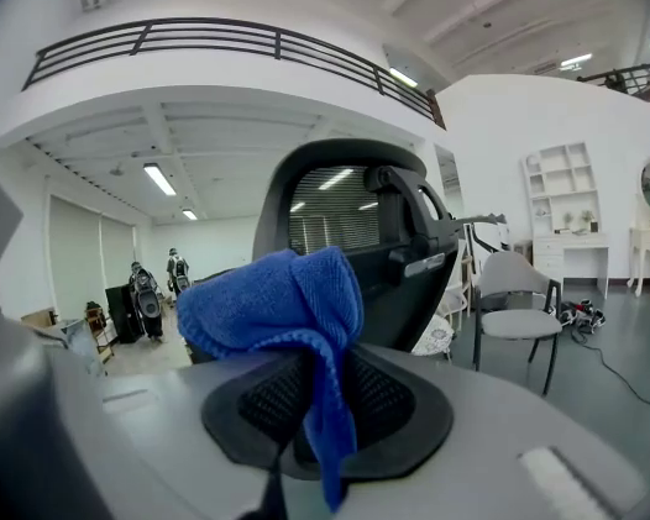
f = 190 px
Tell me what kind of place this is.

It is a spacious indoor room with white walls and an upper level with a dark railing.

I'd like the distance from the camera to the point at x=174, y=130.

about 5.3 feet

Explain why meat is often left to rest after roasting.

Resting lets the juices settle back into the meat so that fewer run out when it is cut.

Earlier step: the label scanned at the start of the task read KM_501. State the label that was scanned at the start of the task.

KM_501

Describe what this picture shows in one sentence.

A blue cloth is draped over a black object on a grey surface, with a black office chair behind it and a large white room with a railed upper level in the background.

